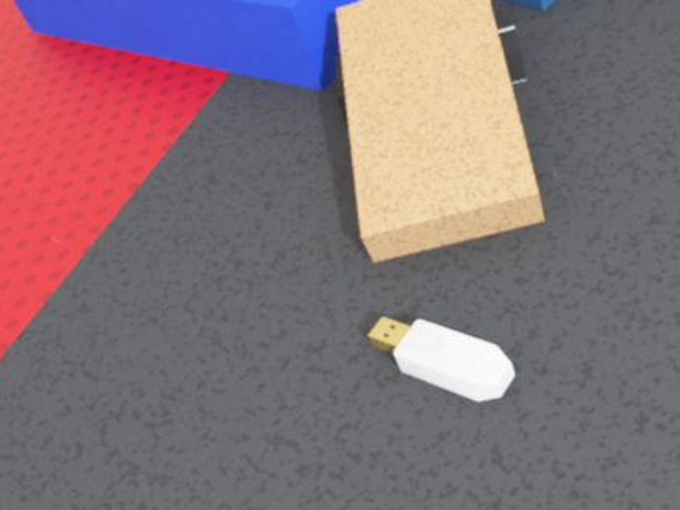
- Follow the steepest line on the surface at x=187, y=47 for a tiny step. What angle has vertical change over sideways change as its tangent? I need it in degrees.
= 90
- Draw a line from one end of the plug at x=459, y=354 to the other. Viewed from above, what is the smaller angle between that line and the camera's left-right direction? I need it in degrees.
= 37
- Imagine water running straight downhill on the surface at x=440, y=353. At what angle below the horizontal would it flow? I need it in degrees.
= 0
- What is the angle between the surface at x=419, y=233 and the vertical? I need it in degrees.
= 10
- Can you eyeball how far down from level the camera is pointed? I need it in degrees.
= 41
